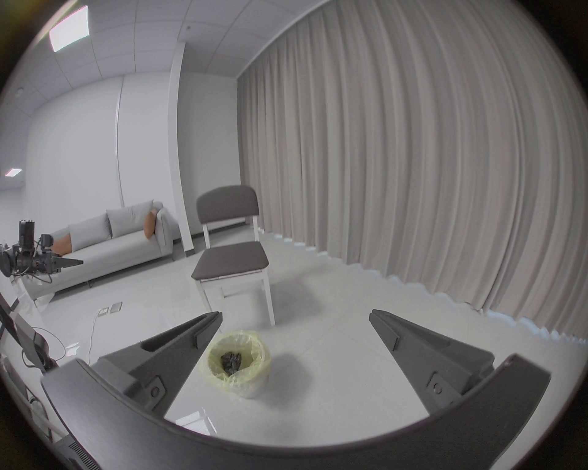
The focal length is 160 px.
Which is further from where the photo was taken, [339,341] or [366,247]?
[366,247]

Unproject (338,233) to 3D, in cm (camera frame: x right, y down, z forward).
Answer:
(44.8, -2.2, 153.1)

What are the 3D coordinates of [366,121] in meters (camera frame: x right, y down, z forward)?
(0.614, -0.953, 1.096)

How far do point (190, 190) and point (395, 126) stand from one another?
2.966m

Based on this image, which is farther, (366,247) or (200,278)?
(366,247)

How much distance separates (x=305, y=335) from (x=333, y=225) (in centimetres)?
101.7

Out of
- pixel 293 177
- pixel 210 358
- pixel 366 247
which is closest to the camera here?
pixel 210 358

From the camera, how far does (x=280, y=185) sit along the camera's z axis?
6.675 ft

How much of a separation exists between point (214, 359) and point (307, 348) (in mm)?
513

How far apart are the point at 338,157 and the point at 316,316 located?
1.382 meters

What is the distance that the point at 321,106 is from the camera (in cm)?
137.4

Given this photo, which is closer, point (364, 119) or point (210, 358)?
point (210, 358)

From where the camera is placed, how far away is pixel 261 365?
1.606ft

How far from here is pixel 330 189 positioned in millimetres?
1506

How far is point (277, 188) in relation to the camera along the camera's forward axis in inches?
82.01

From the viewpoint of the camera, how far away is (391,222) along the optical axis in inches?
44.52

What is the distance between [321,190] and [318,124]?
68.9cm

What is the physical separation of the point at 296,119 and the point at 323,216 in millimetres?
1192

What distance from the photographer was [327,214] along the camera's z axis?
163.3 centimetres

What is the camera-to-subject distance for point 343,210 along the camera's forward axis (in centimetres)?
148.0

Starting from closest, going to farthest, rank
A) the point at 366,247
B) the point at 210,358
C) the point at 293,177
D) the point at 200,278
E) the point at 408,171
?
the point at 210,358 < the point at 200,278 < the point at 408,171 < the point at 366,247 < the point at 293,177

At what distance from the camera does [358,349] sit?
74.3 centimetres

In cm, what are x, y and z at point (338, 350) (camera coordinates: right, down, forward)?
(25.5, 64.8, 75.9)
